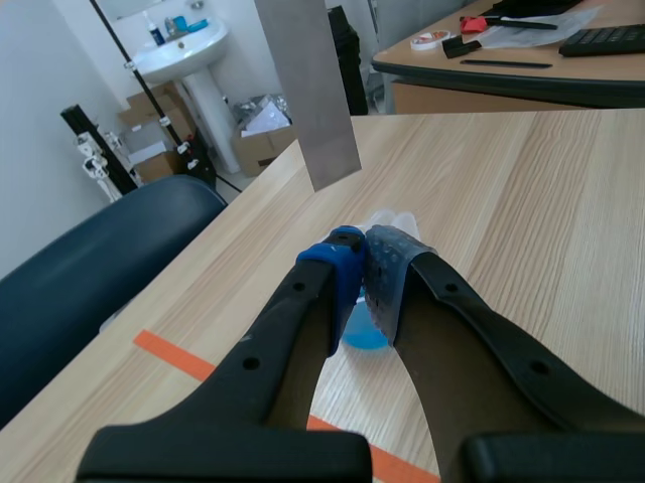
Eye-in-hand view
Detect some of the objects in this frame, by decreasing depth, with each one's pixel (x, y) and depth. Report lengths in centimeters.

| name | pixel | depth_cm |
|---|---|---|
| cardboard box | [142, 112] | 235.6 |
| cardboard box | [255, 153] | 226.6 |
| cardboard box | [165, 164] | 212.2 |
| black tripod | [199, 165] | 206.3 |
| white pedestal sink | [188, 57] | 205.3 |
| tape roll | [427, 40] | 89.6 |
| red plastic object | [469, 25] | 87.8 |
| black keyboard | [623, 39] | 58.3 |
| dark blue chair | [56, 302] | 54.9 |
| blue cup | [361, 332] | 34.5 |
| metal plate | [298, 32] | 22.3 |

